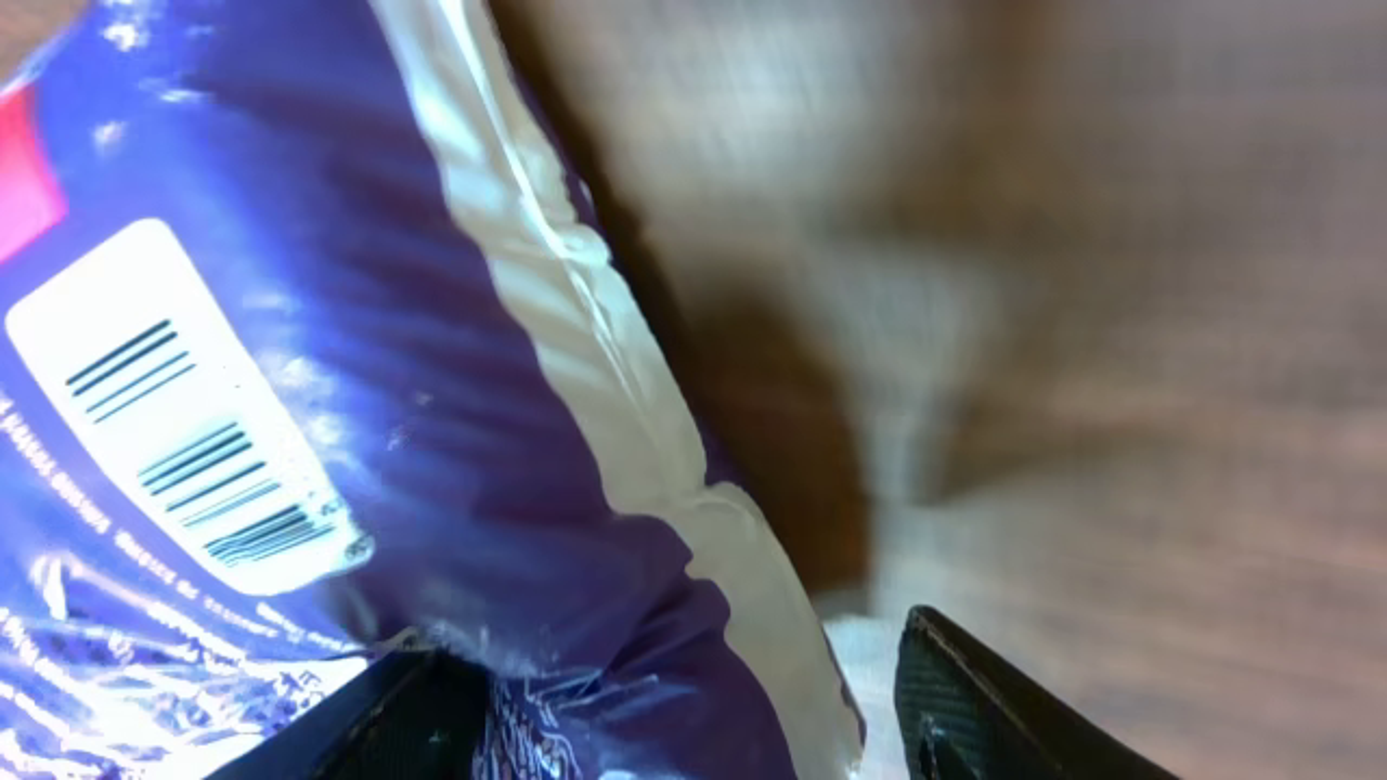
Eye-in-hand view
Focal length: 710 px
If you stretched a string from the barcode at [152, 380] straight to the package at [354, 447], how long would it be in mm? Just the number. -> 23
